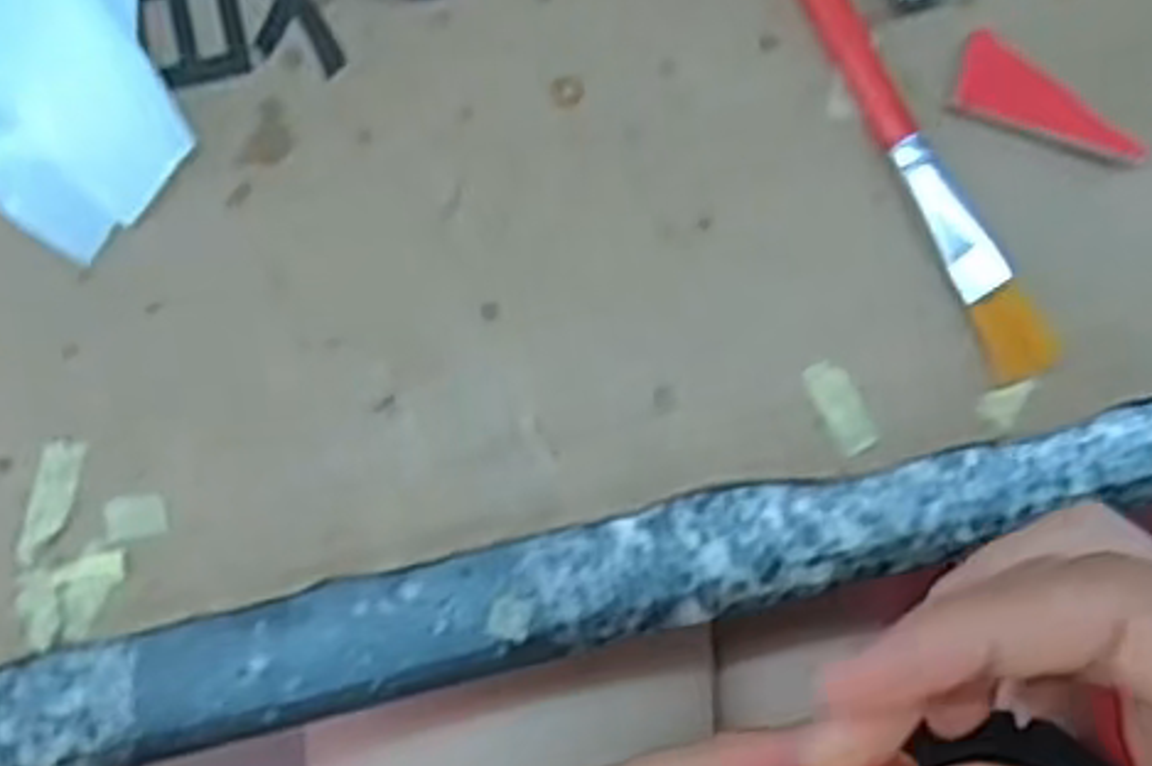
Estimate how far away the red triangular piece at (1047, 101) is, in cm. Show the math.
Edge pixels: (961, 48), (1141, 163)
Real size ≈ 4.1 cm
Size in the image = sqrt((1141 - 961)^2 + (163 - 48)^2) = 214 px
Focal length ≈ 1460 px
Distance from the camera = focal length * real size / size in the image = 1460 * 4.1 / 214 = 28.0 cm
